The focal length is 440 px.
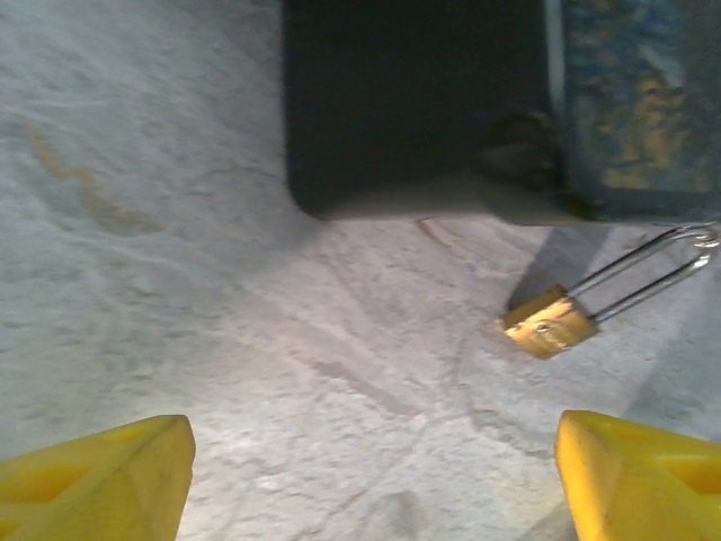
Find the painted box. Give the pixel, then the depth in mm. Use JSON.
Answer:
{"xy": [642, 102], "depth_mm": 61}

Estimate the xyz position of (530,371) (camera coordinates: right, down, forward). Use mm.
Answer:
(69, 42, 187)

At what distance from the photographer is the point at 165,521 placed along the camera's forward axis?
82 mm

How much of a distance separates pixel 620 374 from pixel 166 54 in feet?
0.79

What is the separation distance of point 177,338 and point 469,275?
0.335 ft

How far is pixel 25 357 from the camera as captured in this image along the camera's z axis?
0.316 ft

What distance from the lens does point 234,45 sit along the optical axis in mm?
114

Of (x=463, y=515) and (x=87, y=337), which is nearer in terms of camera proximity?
(x=87, y=337)

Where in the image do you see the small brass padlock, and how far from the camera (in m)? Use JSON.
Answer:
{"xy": [549, 324], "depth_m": 0.161}

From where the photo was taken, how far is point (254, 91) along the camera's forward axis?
118 mm

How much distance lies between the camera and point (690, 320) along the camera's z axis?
0.26 m

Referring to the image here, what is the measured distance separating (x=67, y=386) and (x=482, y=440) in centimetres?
14.3

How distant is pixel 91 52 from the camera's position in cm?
9.8

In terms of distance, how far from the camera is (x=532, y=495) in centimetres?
19.4

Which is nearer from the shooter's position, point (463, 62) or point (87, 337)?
point (463, 62)

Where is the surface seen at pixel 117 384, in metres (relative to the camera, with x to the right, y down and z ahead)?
(-0.060, 0.028, 0.106)

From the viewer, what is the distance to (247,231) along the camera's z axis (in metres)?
0.12

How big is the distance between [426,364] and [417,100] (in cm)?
10.6

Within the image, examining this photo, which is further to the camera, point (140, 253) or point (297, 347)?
point (297, 347)
